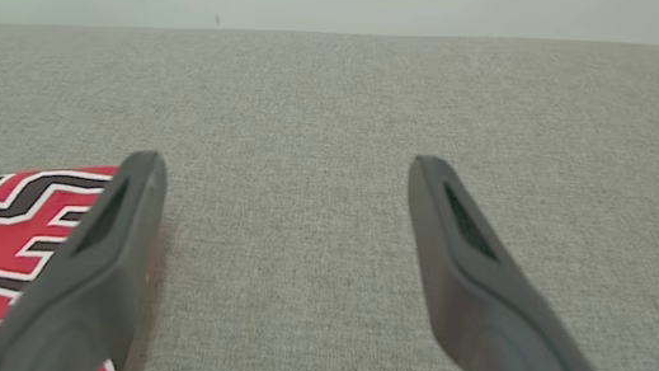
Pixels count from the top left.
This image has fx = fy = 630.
For pixel (276,244) versus pixel (500,339), closer to the camera is pixel (500,339).
For pixel (464,261) versus pixel (100,4), closer to the camera is pixel (464,261).
For pixel (627,122) versus pixel (232,200), closer to the camera is pixel (232,200).
The camera is separated from pixel (262,361) by 223 millimetres.
